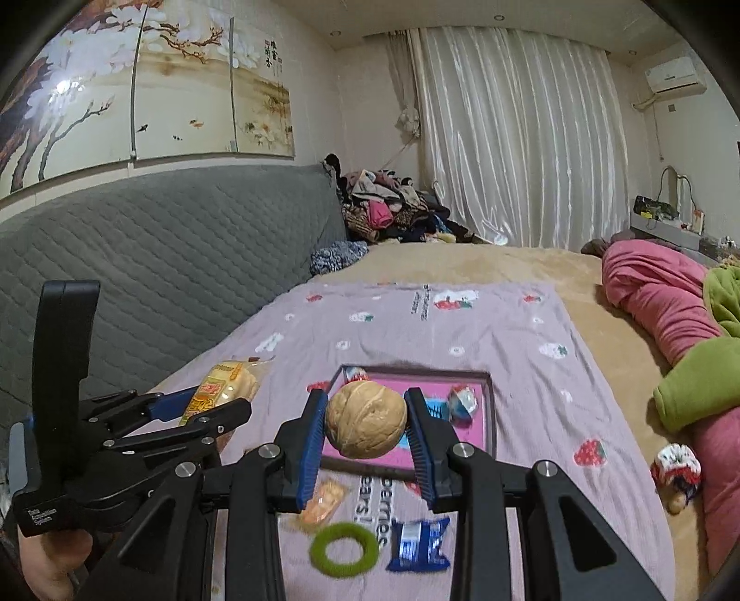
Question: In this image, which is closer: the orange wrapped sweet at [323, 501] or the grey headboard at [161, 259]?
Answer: orange wrapped sweet

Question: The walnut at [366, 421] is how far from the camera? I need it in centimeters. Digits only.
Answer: 9.5

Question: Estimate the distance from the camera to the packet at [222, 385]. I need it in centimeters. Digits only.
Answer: 18.3

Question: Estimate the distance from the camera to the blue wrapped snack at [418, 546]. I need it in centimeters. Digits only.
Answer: 24.5

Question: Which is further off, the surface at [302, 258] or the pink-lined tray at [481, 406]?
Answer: surface at [302, 258]

